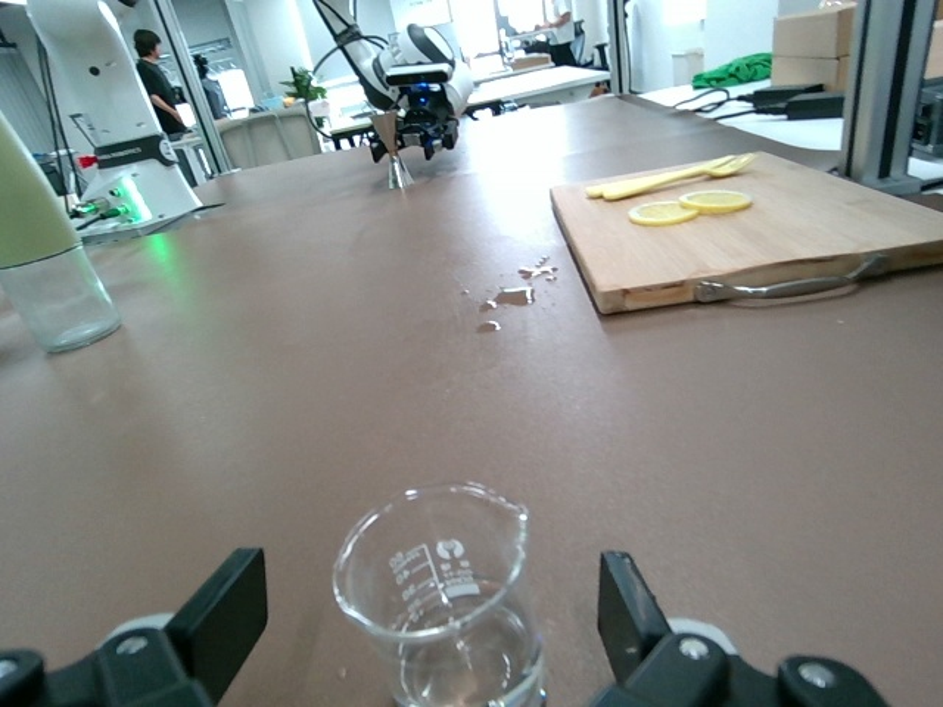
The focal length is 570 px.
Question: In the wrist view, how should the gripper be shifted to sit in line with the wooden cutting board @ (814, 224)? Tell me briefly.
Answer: Move the gripper 25.7 centimetres right and 12.5 centimetres up.

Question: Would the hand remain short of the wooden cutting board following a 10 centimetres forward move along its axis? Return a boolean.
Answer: True

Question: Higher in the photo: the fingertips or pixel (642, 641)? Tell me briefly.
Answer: In the photo, the fingertips appear higher than pixel (642, 641).

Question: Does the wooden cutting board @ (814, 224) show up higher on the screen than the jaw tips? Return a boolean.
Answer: True.

